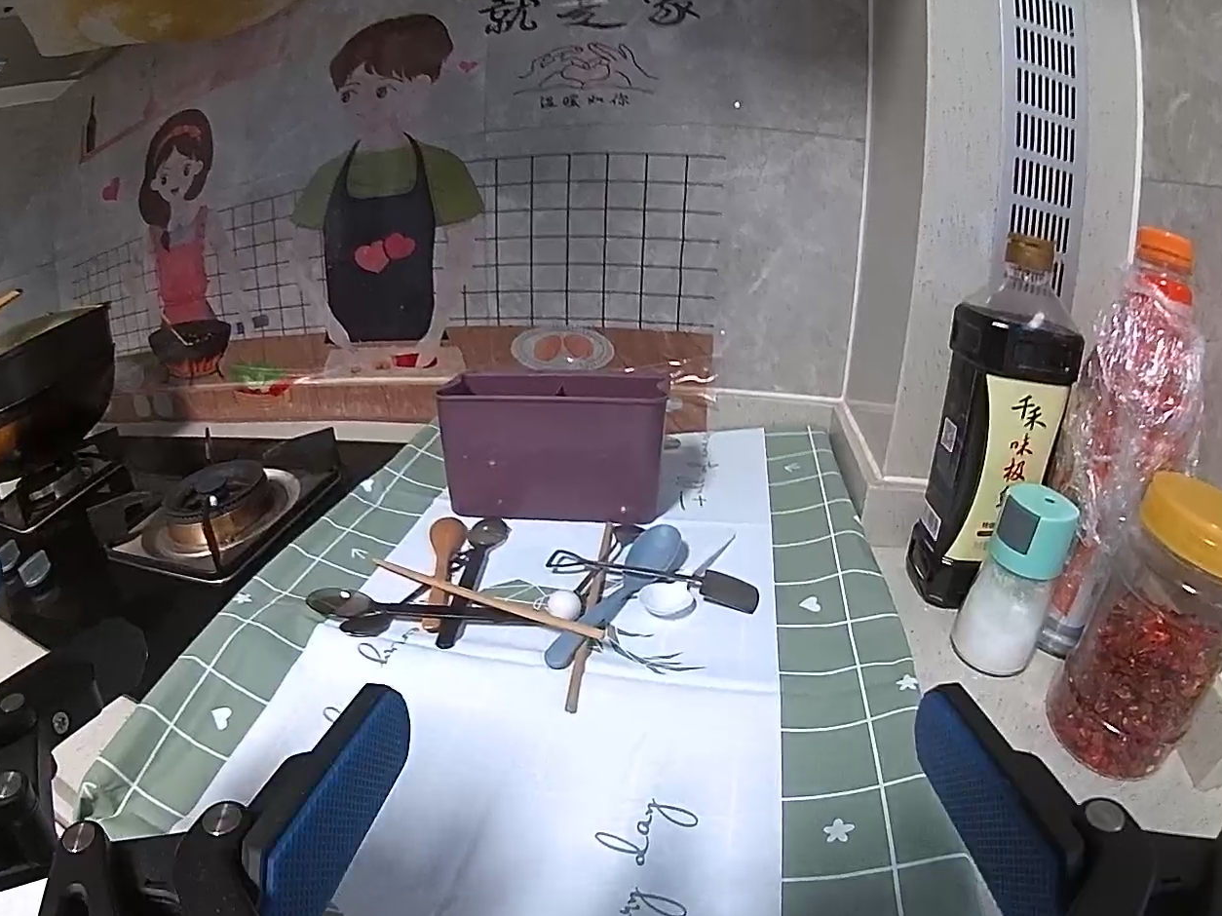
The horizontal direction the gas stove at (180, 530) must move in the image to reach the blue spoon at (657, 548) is right.
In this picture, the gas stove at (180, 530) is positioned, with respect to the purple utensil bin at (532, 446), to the left.
